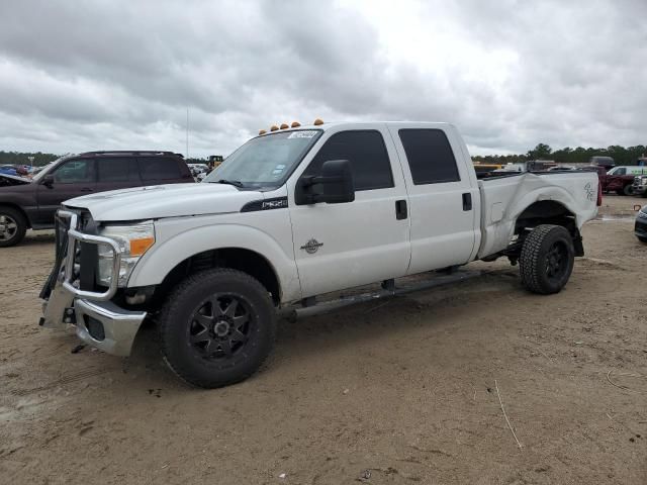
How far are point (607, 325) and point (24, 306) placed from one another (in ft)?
19.8

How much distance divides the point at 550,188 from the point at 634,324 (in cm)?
182

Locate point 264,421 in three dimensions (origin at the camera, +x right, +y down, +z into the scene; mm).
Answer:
(-367, 1113, 3154)

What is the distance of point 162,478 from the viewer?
262 centimetres

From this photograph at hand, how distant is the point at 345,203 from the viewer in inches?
162

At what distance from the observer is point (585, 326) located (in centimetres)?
476

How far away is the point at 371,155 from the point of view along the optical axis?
4449 mm

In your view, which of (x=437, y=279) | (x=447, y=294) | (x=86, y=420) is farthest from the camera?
(x=447, y=294)

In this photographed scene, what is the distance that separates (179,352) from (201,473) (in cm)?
90

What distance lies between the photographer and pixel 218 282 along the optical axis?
136 inches

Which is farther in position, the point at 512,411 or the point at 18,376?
the point at 18,376

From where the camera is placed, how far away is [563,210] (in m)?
6.19

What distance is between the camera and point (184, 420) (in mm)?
3182

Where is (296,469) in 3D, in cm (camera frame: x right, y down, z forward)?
(-14, 119, 267)

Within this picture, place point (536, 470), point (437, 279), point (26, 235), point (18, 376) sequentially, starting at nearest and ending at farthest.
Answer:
point (536, 470) → point (18, 376) → point (437, 279) → point (26, 235)

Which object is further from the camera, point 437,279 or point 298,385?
point 437,279

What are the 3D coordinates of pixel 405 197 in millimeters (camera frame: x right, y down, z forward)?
(732, -400, 4520)

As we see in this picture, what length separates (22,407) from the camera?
336cm

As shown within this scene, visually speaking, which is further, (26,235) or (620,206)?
(620,206)

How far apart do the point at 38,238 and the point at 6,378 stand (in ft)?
28.0

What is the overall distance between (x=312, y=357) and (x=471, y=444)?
5.35 ft

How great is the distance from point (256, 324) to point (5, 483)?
1.68 metres

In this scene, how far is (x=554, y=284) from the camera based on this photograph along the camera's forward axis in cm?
586
